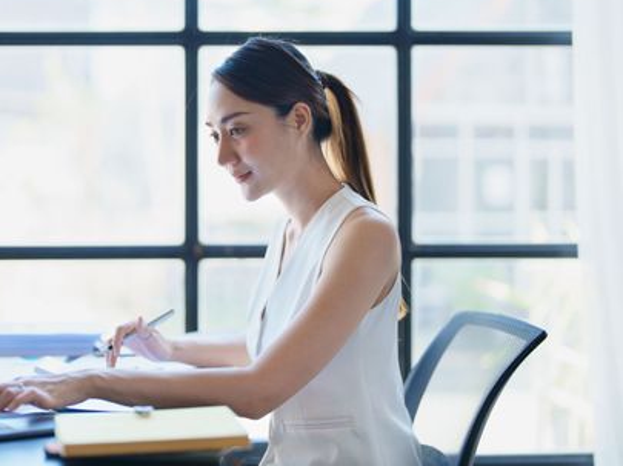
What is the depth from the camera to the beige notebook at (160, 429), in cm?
115.7
